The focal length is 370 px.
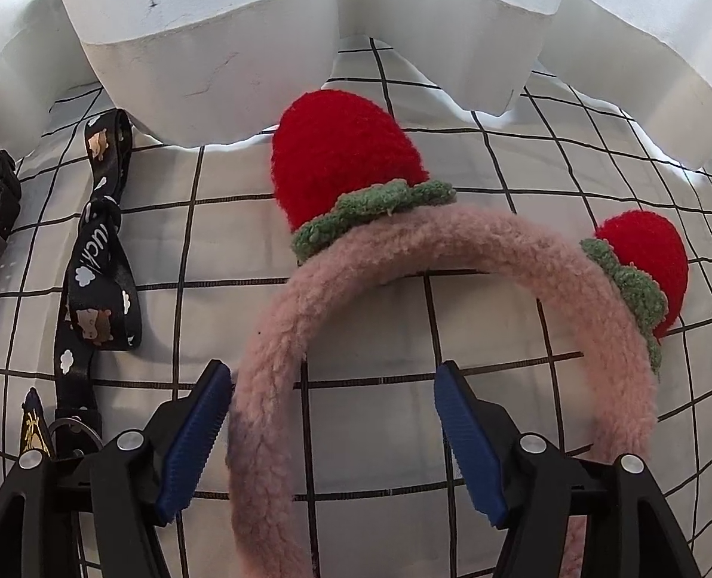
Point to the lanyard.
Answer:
(98,271)

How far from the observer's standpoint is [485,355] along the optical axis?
130mm

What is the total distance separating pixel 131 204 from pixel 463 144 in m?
0.163

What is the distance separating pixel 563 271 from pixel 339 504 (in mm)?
108

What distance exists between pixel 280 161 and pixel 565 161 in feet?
0.499

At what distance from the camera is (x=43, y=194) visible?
0.477ft

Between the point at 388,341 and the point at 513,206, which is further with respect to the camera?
the point at 513,206

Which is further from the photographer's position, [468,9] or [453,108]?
[453,108]

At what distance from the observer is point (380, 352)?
128mm

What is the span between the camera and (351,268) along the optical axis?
0.107 meters

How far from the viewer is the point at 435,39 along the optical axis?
0.515 ft

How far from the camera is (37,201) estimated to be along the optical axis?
0.143 meters

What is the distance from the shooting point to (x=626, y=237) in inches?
4.49

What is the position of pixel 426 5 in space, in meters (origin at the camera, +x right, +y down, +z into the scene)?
(0.039, -0.145, 0.146)

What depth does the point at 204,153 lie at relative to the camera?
0.158 metres

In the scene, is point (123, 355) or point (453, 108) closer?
point (123, 355)

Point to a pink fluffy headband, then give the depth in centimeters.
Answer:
(272, 372), 9.8 centimeters

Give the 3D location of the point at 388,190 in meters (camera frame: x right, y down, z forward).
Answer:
(0.010, -0.029, 0.106)

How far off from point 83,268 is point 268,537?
0.103 meters
